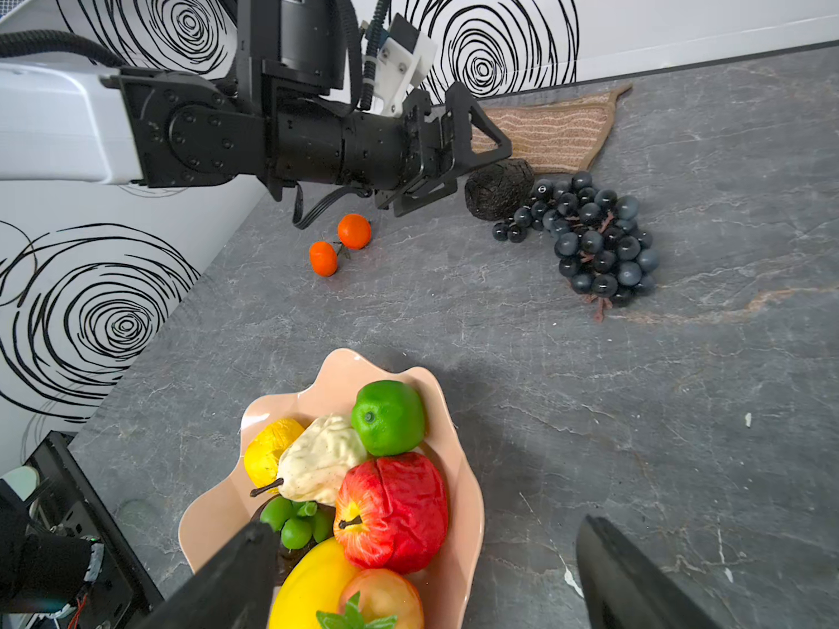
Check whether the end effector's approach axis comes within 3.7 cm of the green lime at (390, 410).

No.

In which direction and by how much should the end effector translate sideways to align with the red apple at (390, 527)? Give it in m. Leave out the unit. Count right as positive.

-0.018

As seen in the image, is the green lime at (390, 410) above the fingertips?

Yes.

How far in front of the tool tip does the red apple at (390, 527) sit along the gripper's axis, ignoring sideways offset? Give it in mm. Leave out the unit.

84

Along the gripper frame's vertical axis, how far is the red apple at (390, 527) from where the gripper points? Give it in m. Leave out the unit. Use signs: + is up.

-0.111

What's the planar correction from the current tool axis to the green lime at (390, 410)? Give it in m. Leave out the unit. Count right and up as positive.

[-0.020, -0.072]

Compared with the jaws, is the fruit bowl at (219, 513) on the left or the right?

left

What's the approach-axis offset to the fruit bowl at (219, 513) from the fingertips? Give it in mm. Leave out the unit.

154

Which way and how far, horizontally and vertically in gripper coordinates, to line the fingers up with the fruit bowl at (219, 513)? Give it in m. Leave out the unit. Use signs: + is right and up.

[-0.170, -0.188]

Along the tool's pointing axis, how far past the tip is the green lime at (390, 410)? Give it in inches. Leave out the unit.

5.3

